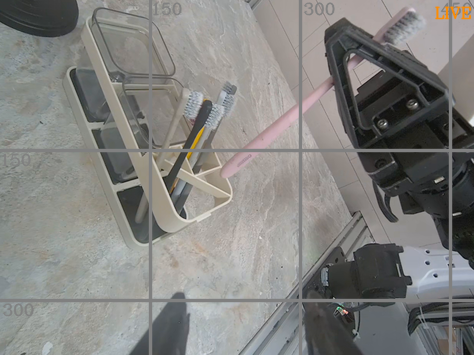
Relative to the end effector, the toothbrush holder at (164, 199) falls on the left.
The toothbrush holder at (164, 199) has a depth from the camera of 23.8 centimeters.
